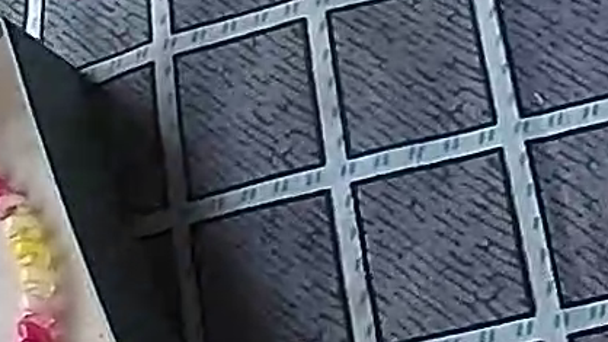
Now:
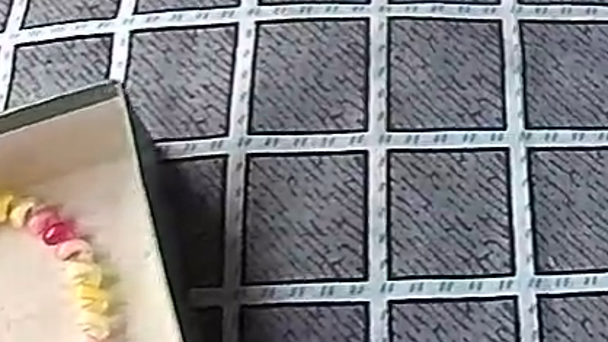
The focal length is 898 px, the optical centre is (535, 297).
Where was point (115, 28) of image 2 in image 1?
out of view
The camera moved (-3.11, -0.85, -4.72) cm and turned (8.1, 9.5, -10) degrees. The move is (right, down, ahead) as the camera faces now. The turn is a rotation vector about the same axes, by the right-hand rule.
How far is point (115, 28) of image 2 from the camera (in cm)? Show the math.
Same point in image 1: out of view, so can't triangulate
Depth ≈ 24.2 cm
